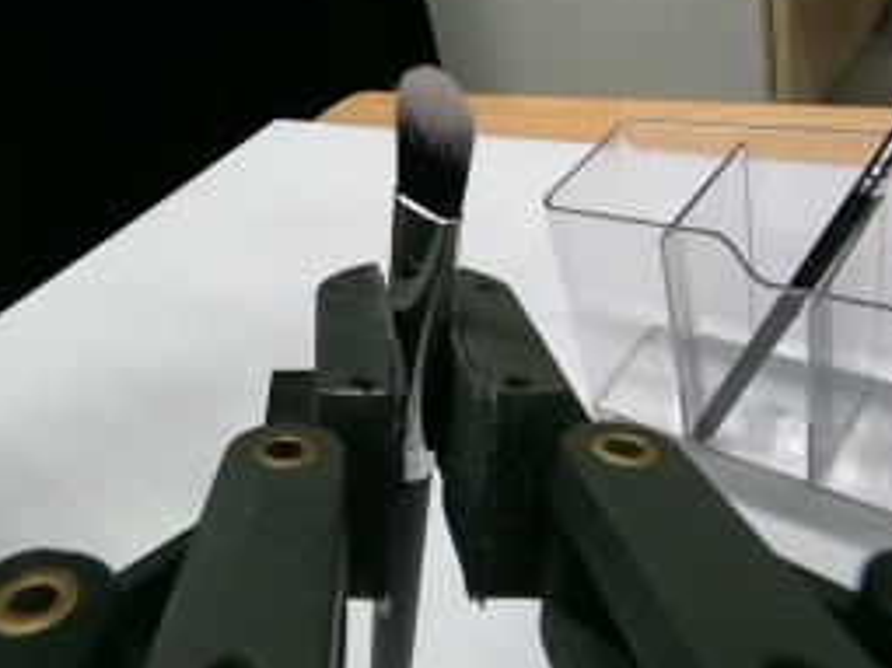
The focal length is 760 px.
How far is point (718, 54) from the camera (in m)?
1.447
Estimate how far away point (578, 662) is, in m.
0.071
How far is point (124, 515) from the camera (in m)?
0.354
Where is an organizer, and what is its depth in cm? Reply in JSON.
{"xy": [876, 414], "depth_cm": 21.4}
